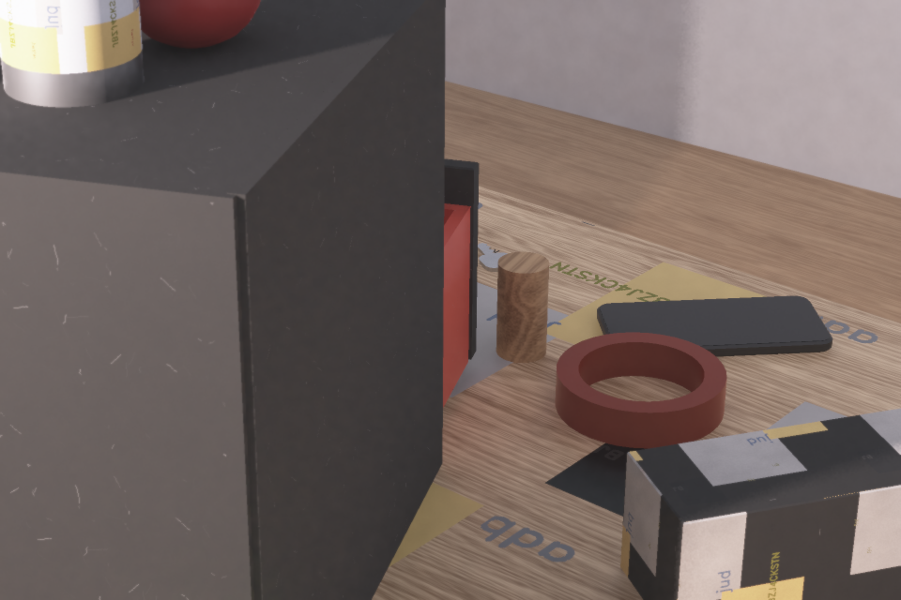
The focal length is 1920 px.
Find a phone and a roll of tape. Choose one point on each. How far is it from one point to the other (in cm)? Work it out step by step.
Phone: at (725, 323), depth ≈ 125.1 cm
Roll of tape: at (640, 415), depth ≈ 111.3 cm
Gap in the image plane ≈ 8.7 cm
Depth gap = 125.1 − 111.3 = 13.8 cm
Total distance = √(gap in the image plane² + depth gap²) = √(8.7² + 13.8²) = 16.3 cm
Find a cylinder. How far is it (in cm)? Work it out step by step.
Pixel: (522, 307)
Opposite edges: (521, 362), (523, 252)
Size in the image = √((523 − 521)² + (362 − 252)²) = 110 px
Real size ≈ 7.0 cm
Depth = focal length × real size / size in the image = 1920 × 7.0 / 110 = 122.2 cm
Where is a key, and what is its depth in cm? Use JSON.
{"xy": [489, 258], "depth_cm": 135.2}
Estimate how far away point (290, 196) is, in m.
0.776
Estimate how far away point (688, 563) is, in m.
0.930
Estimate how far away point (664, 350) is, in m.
1.190
